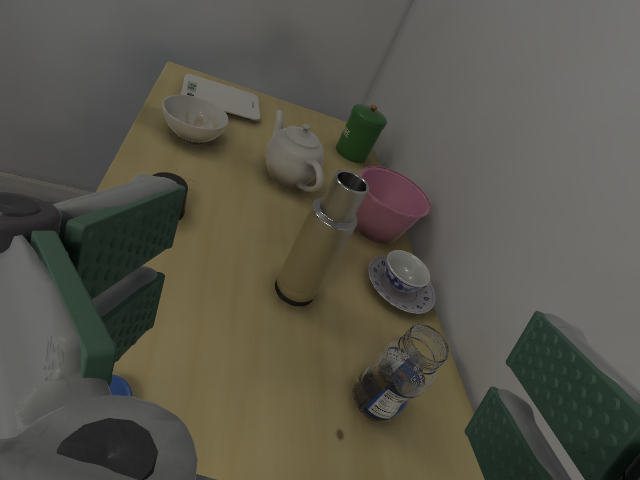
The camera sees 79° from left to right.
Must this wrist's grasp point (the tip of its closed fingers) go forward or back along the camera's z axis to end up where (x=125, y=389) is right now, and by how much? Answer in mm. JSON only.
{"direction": "forward", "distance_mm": 339}

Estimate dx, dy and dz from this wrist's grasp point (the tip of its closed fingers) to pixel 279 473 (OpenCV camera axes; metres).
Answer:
(-0.056, 0.266, 0.361)

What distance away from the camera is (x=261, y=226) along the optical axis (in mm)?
813

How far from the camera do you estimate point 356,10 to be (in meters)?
1.320

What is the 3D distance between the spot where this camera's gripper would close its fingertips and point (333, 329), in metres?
0.577

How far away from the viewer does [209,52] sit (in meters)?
1.367

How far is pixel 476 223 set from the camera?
2.602 feet

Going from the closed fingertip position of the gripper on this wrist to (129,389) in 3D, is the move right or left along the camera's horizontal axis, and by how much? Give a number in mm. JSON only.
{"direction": "left", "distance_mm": 233}

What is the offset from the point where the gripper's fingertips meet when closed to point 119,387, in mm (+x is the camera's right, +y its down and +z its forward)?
(-244, 150, 338)

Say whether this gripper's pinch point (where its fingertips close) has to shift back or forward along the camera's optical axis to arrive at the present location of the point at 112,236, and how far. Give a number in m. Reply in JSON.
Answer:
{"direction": "back", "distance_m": 0.042}

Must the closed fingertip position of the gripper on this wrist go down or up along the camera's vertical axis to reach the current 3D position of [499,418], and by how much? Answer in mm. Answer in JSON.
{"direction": "down", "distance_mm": 29}

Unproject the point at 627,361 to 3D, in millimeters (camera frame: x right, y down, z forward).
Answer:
(381, 151, 484)

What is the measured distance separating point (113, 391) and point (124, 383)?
14 millimetres

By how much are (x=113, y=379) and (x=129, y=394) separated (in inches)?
1.08

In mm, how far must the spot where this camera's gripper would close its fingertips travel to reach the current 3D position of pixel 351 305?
631

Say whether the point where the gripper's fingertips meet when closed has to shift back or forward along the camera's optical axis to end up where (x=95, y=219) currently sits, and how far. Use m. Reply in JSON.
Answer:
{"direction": "back", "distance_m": 0.049}

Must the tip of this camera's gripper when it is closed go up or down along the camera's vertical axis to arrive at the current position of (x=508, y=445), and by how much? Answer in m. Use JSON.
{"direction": "down", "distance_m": 0.034}

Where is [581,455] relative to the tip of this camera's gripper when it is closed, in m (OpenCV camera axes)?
(0.054, 0.024, -0.038)

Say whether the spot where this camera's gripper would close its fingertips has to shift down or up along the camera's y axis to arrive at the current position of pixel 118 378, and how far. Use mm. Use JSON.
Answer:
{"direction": "down", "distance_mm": 142}

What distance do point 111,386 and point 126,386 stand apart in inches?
0.63
